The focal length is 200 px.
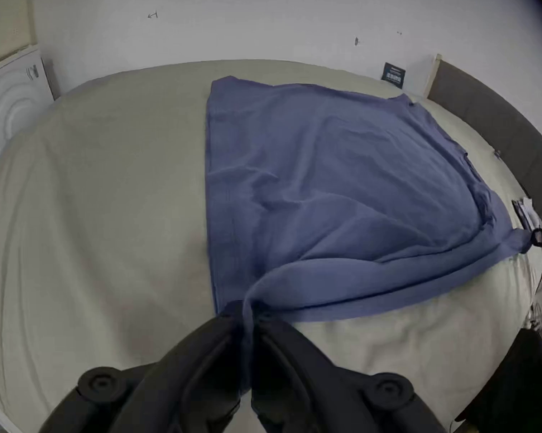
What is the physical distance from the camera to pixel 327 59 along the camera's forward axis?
806mm

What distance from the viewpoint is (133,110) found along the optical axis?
0.29m

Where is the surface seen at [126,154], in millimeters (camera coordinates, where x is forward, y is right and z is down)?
(207, -182, -82)

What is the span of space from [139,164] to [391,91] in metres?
0.95

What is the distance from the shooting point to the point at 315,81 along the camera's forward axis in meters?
0.51

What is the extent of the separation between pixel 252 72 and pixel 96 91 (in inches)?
21.62

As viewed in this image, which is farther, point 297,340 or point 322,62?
point 322,62

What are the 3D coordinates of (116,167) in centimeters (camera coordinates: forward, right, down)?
(19.1, -18.4, -6.1)

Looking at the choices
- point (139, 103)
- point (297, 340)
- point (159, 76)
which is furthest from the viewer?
point (159, 76)

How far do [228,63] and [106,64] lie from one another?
2.113 ft

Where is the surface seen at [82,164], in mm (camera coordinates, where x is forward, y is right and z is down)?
(191, -256, -75)

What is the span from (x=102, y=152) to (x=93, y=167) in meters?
0.03

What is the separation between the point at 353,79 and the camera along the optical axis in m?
0.65

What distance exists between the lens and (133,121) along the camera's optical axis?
263mm

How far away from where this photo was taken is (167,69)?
573mm

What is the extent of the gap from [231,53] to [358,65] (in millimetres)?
661

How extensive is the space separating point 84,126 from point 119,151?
0.20 meters

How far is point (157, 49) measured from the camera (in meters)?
0.62

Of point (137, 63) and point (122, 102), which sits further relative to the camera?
point (137, 63)

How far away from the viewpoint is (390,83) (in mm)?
913

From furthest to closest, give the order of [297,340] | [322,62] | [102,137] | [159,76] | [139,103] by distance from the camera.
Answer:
1. [322,62]
2. [159,76]
3. [139,103]
4. [102,137]
5. [297,340]

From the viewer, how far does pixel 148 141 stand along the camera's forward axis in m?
0.23

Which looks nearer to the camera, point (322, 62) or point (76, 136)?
point (76, 136)
